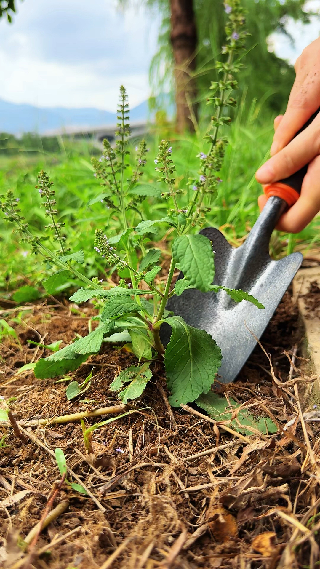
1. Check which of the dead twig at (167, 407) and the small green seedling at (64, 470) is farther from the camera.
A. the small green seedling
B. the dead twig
B
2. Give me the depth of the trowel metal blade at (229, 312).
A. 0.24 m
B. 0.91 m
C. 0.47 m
C
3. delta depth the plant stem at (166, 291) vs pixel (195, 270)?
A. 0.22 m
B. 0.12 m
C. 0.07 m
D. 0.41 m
C
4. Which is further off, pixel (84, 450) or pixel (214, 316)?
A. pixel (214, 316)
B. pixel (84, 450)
A
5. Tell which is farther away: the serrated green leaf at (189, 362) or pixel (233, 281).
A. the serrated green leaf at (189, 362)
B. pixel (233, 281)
B
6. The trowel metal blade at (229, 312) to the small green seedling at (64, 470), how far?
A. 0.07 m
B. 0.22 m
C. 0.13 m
B
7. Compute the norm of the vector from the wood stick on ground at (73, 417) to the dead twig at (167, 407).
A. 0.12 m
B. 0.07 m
B
